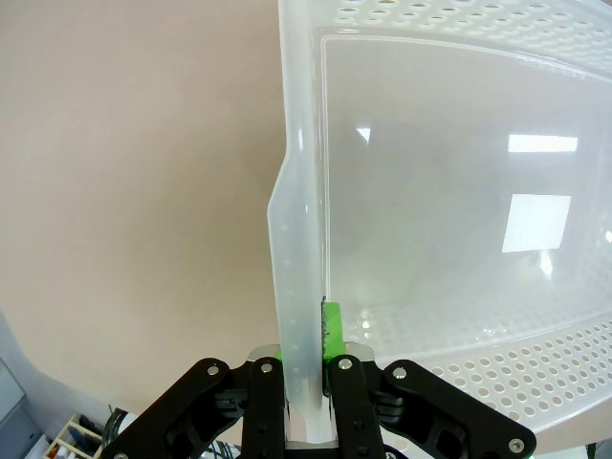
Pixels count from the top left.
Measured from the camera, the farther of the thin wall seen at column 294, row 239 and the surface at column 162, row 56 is the surface at column 162, row 56.
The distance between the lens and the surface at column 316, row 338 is 0.109 m.
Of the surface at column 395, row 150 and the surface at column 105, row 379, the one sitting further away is the surface at column 105, row 379.
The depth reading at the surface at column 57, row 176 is 0.263 m.
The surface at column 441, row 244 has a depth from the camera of 0.224 m.
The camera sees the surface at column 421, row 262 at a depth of 0.230 m.
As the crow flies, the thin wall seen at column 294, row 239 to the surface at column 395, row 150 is 0.131 m.
